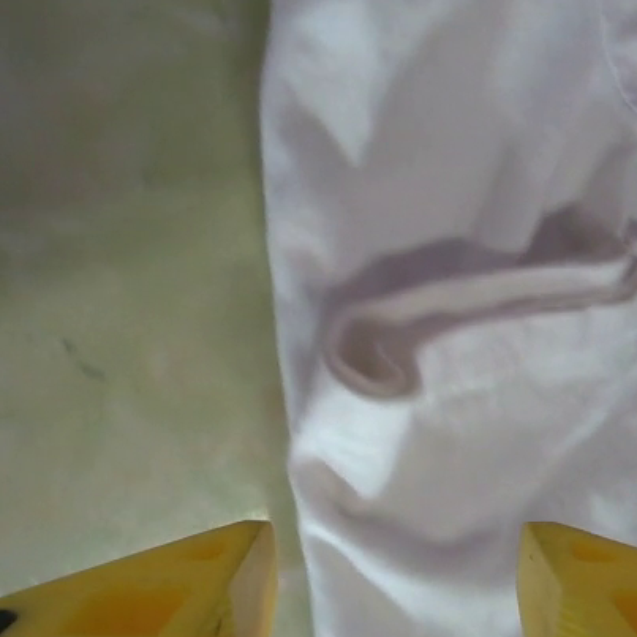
Is the gripper pointing at the cloth at (527, 334) tightly enough, meaning within 20 millimetres? Yes or no?
=> No.
What is the remaining forward travel for the fingers to reach the cloth at (527, 334)? Answer in millimetres. Roughly is fine. Write numbers in words.
=> Ninety-one millimetres.
